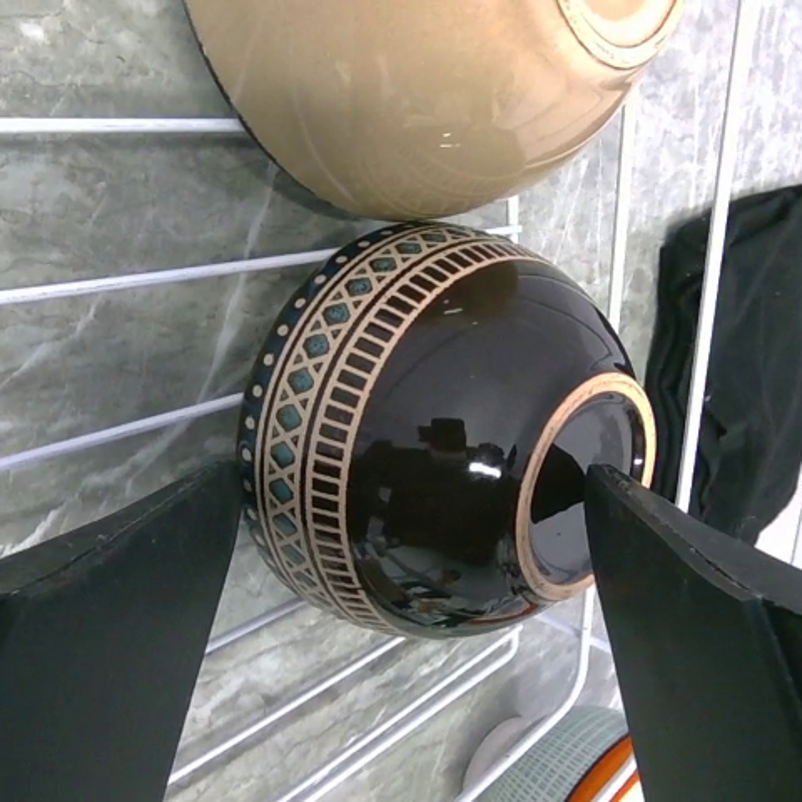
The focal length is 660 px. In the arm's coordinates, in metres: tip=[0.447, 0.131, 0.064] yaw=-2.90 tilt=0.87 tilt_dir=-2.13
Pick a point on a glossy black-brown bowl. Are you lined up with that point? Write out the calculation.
Glossy black-brown bowl: pixel (435, 453)
Spot straight below the gripper: (407, 479)
Error right in the picture ≈ -0.007 m, after correcting for the viewing angle (in raw pixels, the point is right of the landing spot)
Error up in the picture ≈ 0.014 m
Picture right, in the arm's axes = (cos(yaw), sin(yaw)) = (cos(-2.90), sin(-2.90)) = (-0.971, -0.239)
Picture up, in the arm's axes = (-sin(yaw), cos(yaw)) = (0.239, -0.971)
Move = error right × picture right + error up × picture up = -0.007 × (-0.971, -0.239) + 0.014 × (0.239, -0.971) = (0.010, -0.012) m
Target = tip + move = (0.447, 0.131) + (0.010, -0.012) = (0.457, 0.119) m
Length of the move = √(0.010² + (-0.012)²) = 0.016 m
Lined up (within 0.02 m)? 0.016 < 0.02, so yes
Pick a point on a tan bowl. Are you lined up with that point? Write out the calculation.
Tan bowl: pixel (418, 86)
Spot straight below the gripper: (407, 479)
Error right in the picture ≈ -0.001 m
Error up in the picture ≈ 0.081 m
Picture right, in the arm's axes = (cos(yaw), sin(yaw)) = (cos(-2.90), sin(-2.90)) = (-0.971, -0.239)
Picture up, in the arm's axes = (-sin(yaw), cos(yaw)) = (0.239, -0.971)
Move = error right × picture right + error up × picture up = -0.001 × (-0.971, -0.239) + 0.081 × (0.239, -0.971) = (0.020, -0.078) m
Target = tip + move = (0.447, 0.131) + (0.020, -0.078) = (0.467, 0.053) m
Length of the move = √(0.020² + (-0.078)²) = 0.081 m
Lined up (within 0.02 m)? 0.081 ≥ 0.02, so no
